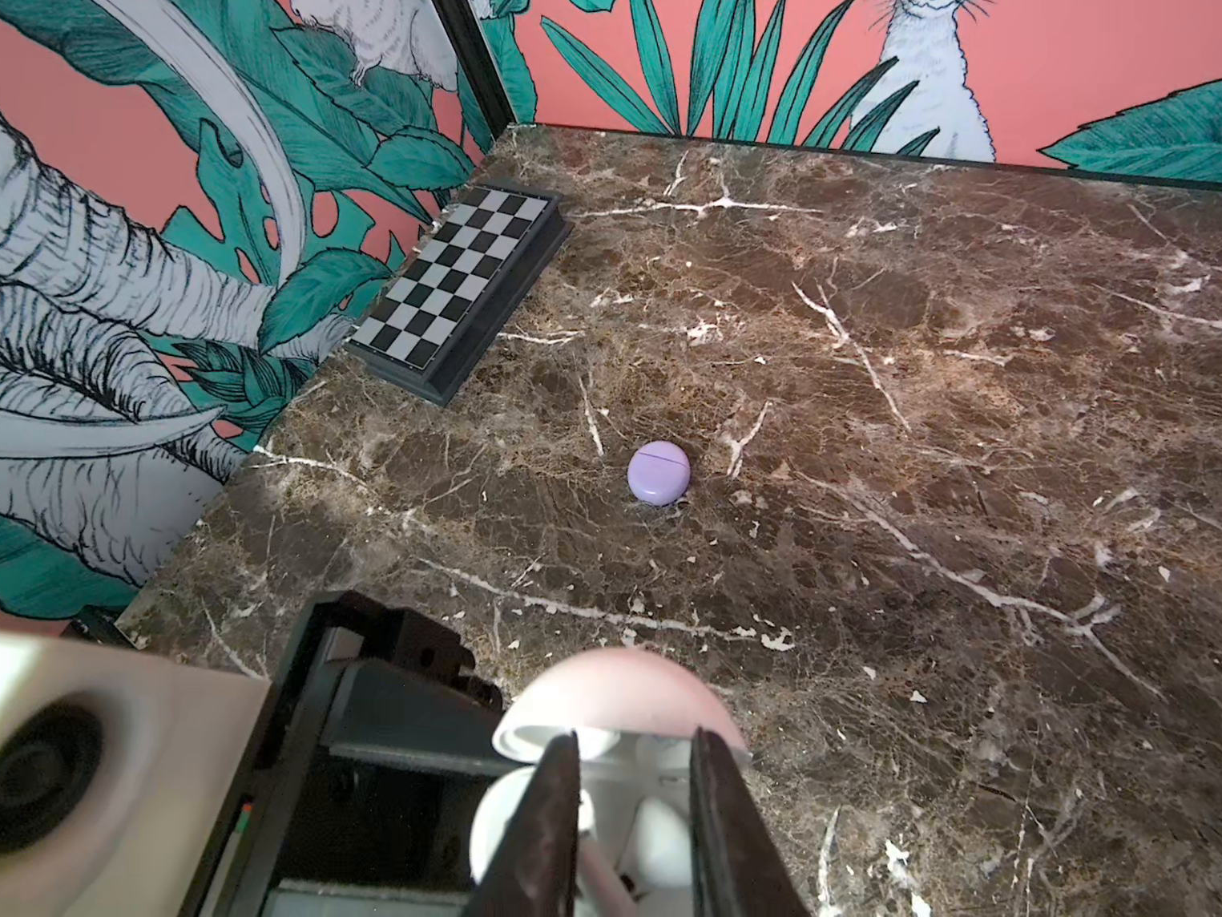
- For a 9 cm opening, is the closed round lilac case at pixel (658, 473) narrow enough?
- Yes
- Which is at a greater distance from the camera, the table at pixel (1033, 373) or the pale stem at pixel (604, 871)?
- The table
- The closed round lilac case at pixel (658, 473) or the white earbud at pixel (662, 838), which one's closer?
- The white earbud
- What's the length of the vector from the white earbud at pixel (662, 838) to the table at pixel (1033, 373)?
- 44.3 cm
